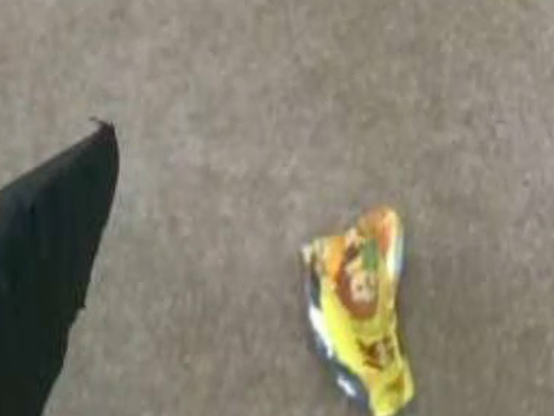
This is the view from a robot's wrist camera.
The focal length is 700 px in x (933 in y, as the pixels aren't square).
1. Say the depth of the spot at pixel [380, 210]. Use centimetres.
roughly 42.1 centimetres
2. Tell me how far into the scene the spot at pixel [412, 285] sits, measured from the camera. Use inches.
roughly 17.2 inches
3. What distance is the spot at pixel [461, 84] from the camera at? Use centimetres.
roughly 51.6 centimetres
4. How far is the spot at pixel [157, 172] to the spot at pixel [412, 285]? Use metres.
roughly 0.187 metres
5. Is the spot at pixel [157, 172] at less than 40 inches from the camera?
yes
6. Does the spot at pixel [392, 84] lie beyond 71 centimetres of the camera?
no
